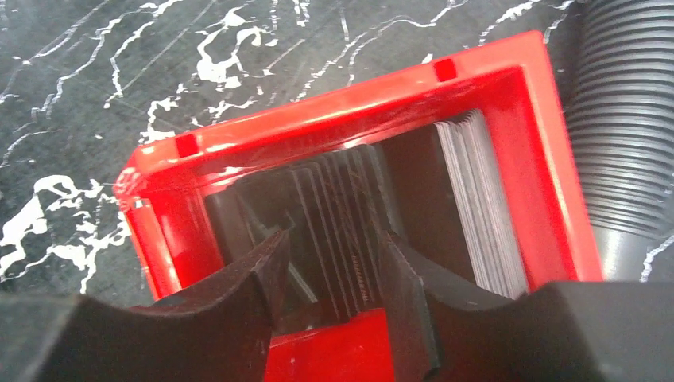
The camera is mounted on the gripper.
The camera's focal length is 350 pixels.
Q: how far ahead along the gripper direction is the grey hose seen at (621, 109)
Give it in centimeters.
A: Roughly 4.7 centimeters
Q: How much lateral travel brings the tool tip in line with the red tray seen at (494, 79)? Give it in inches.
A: 2.3 inches to the right
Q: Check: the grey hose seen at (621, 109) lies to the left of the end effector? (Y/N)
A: N
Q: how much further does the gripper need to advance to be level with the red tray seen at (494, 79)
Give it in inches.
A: Roughly 1.2 inches
